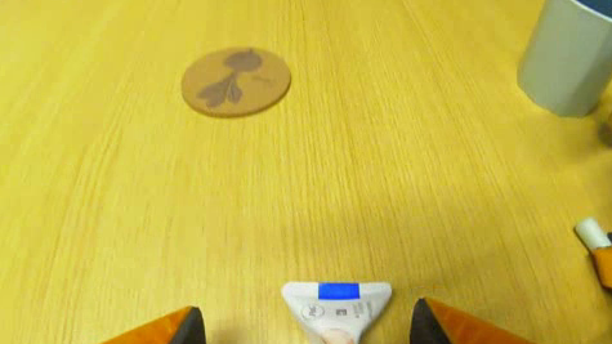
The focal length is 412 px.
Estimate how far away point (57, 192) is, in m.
0.210
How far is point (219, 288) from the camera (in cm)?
17.6
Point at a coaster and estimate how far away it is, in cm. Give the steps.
Location: (236, 83)
Opposite edges: (182, 83), (290, 83)
Size in the image = 290 − 182 = 108 px
True size ≈ 7.7 cm
Depth = focal length × true size / size in the image = 412 × 7.7 / 108 = 29.4 cm
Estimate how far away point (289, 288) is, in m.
0.165
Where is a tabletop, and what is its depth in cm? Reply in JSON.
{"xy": [387, 58], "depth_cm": 30.9}
